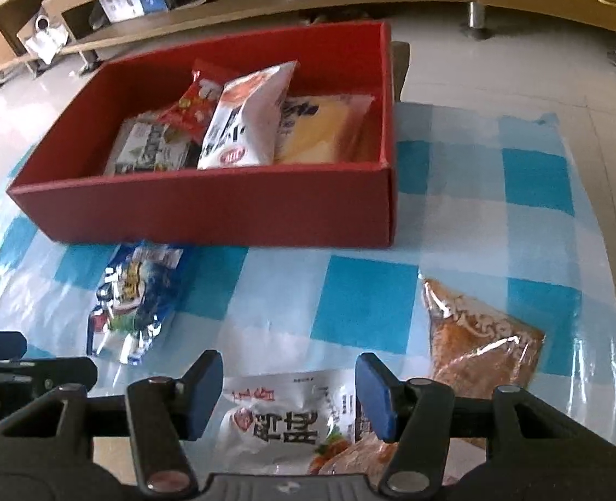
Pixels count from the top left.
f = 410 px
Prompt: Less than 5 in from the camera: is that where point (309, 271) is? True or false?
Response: False

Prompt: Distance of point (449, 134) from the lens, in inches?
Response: 11.6 in

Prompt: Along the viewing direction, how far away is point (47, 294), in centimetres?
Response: 28.0 cm

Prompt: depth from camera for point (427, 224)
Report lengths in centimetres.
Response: 25.4 cm

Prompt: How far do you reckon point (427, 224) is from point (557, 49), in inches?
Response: 32.8 in

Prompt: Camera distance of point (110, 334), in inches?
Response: 9.4 in

